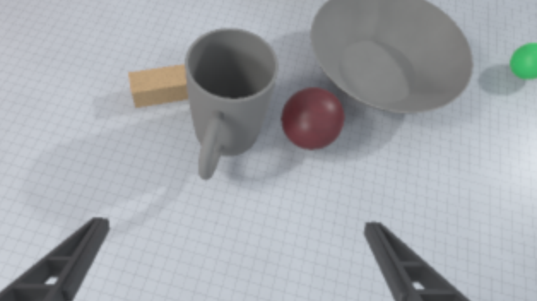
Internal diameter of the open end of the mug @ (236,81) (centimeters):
7
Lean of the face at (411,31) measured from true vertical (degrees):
46
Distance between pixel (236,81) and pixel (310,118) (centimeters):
8
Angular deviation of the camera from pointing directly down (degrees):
30
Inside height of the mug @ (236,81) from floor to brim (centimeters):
9
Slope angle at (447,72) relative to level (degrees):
46
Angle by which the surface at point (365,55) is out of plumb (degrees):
90
